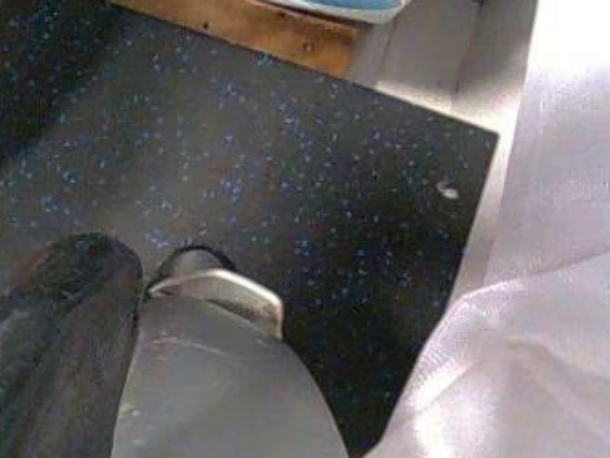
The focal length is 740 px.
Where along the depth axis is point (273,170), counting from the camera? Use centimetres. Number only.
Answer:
61.1
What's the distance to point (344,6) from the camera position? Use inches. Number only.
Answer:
25.2
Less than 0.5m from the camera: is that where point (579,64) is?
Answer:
yes
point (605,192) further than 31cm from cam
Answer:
no
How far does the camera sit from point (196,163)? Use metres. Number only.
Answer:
0.605
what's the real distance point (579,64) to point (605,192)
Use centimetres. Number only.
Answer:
5.9
